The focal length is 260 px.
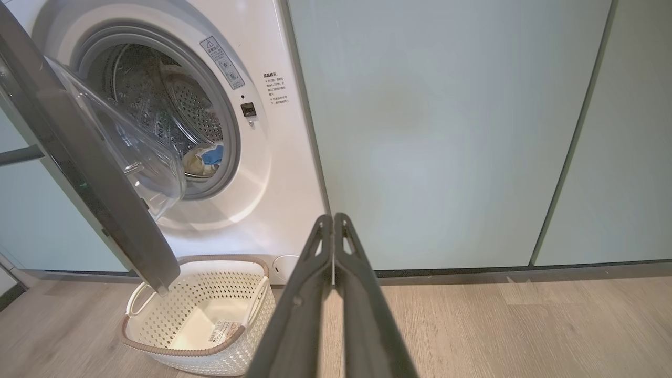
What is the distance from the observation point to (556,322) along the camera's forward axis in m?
0.509

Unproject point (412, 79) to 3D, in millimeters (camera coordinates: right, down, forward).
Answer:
(115, -156, 368)

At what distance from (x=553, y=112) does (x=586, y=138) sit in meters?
0.079

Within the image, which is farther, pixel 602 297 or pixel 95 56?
pixel 602 297

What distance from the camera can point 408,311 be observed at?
0.582 metres

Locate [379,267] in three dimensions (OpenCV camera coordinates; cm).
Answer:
(10.7, 18.4, 59.0)

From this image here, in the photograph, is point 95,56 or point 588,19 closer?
point 588,19

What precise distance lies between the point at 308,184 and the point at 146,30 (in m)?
0.351

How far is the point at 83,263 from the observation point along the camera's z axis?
2.456 feet

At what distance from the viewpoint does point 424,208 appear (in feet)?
1.599

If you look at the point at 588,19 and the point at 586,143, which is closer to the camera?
the point at 588,19

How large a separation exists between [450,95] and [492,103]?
0.212 ft

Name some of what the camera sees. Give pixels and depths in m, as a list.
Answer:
- clothes [203, 156]: 0.651 m

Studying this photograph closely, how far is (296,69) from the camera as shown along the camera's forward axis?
1.242 feet

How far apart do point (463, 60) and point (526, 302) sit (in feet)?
1.791

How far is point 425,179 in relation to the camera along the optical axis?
1.488 ft

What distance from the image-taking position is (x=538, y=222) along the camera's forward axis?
1.575ft

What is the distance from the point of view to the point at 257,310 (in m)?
0.487
